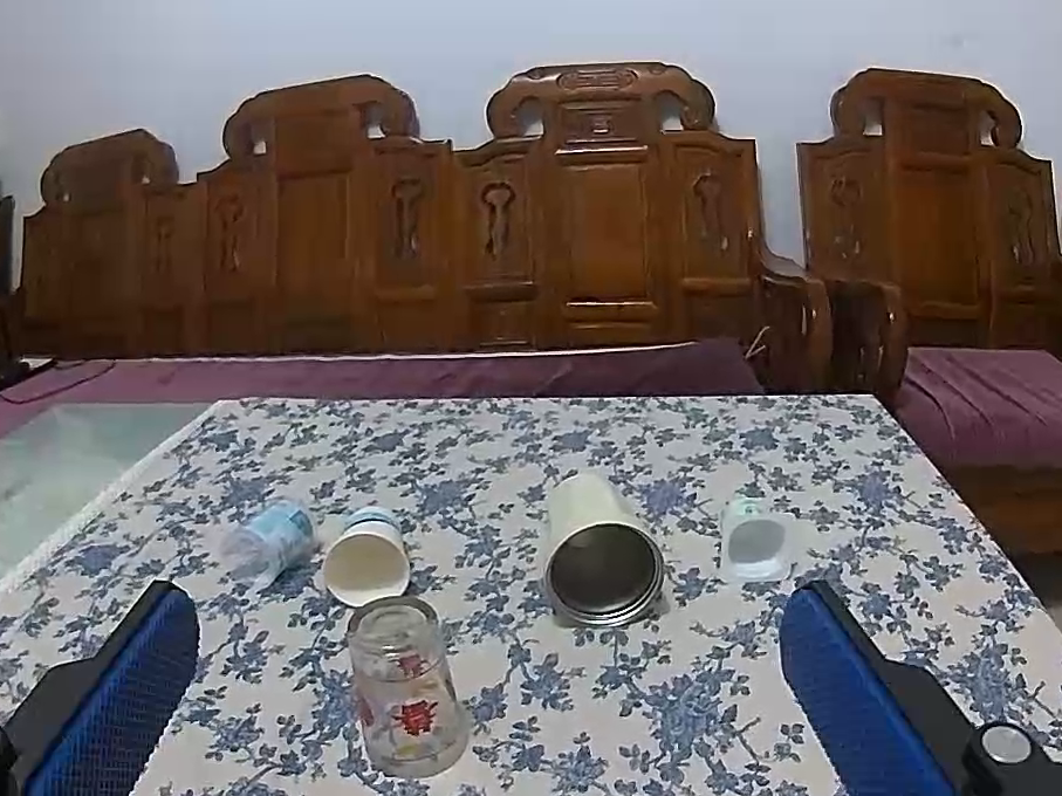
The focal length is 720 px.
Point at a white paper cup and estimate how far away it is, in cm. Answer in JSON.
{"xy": [365, 564], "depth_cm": 58.3}
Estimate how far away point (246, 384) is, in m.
1.549
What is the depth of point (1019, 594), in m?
0.484
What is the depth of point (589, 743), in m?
0.425
